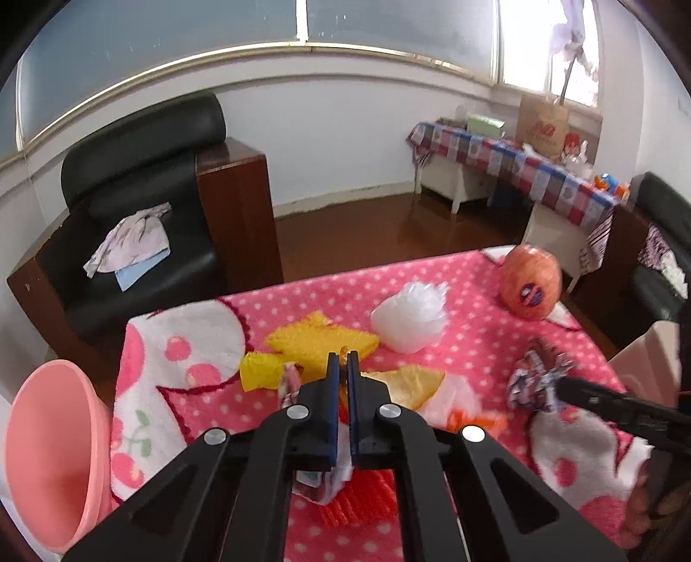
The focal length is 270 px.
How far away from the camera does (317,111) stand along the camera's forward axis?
117.7 cm

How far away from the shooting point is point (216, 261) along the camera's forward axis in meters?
0.646

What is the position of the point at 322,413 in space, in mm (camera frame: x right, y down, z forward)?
(-7, 40, 82)

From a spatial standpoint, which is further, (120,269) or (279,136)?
(279,136)

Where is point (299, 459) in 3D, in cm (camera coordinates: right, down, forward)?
(-1.3, 4.8, 6.5)

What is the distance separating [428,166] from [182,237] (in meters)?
1.564

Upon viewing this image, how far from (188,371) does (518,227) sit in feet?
6.321

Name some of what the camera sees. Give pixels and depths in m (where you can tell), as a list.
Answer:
- pink plastic bin (52,458)
- crumpled white plastic bag (408,317): 0.201 m
- pink dotted blanket (454,281): 0.289 m
- black armchair (143,207)
- orange net (358,496)
- cloth-covered side table (518,159): 0.973 m

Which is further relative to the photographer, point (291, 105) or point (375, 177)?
point (375, 177)

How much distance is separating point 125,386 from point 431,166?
1.863m

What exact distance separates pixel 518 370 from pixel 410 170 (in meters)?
1.803

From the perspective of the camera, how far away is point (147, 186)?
780 mm

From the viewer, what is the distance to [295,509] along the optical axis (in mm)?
132

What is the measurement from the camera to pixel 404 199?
171.1 cm

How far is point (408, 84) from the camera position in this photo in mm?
1249

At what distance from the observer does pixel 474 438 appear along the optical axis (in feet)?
0.203

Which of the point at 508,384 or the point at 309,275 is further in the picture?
the point at 309,275

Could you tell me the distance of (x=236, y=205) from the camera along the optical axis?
60.8 centimetres
